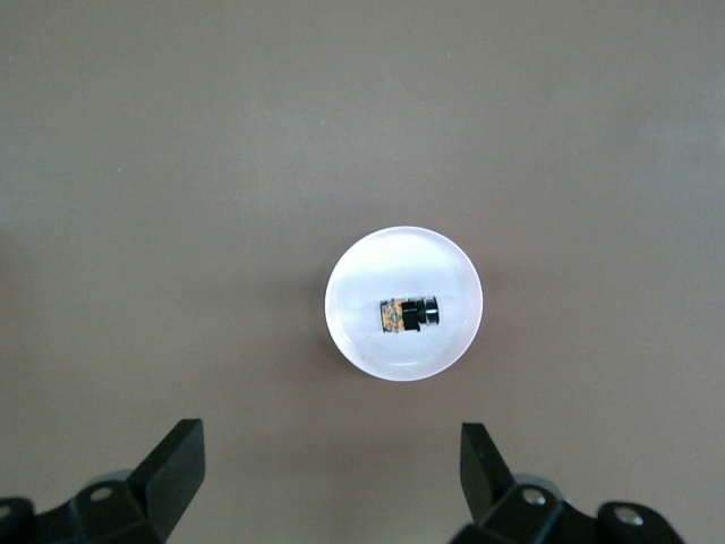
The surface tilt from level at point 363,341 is 6 degrees.
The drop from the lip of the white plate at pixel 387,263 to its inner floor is 1.4 cm.
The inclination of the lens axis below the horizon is 82 degrees.
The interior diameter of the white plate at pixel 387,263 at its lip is 17.3 cm.
